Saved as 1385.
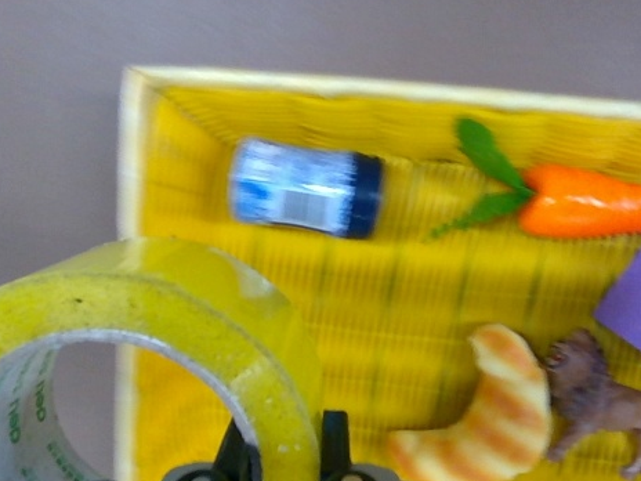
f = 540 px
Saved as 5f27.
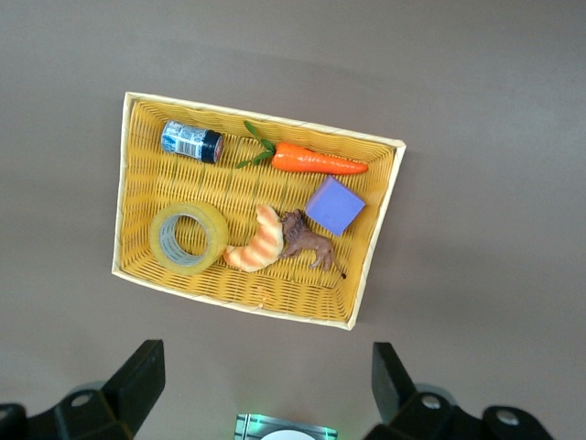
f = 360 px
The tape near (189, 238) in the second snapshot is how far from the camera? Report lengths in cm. 59.5
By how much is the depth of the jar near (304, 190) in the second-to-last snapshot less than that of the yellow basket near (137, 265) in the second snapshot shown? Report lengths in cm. 29.5
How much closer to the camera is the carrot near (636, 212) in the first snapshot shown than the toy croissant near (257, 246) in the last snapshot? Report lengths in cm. 26.4
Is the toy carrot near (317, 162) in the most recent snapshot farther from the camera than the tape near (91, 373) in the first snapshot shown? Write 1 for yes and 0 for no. 1
